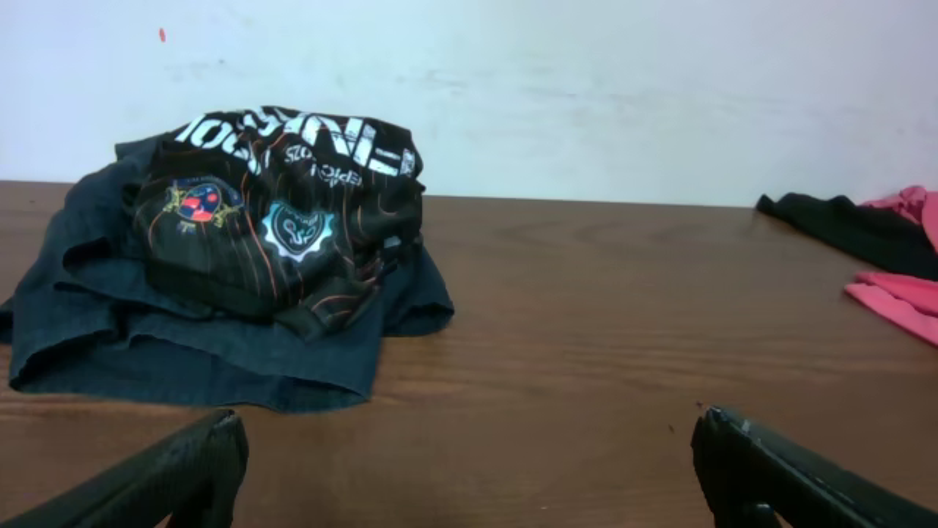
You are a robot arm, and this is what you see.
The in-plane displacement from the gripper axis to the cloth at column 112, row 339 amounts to 23.2 cm left and 10.4 cm down.
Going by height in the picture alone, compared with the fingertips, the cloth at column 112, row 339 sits higher.
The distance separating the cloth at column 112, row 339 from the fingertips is 31.2 cm.
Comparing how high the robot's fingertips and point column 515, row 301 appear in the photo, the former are lower.
